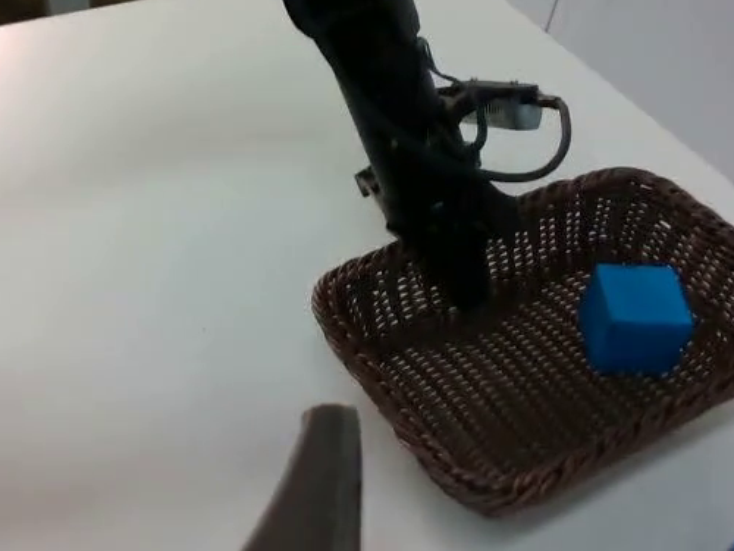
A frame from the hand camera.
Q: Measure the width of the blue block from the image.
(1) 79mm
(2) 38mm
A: 1
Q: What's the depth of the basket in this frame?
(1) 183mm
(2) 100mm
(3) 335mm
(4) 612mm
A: 4
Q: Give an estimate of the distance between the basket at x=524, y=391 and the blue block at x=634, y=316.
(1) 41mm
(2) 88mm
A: 2
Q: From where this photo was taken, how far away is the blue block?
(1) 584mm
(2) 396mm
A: 1
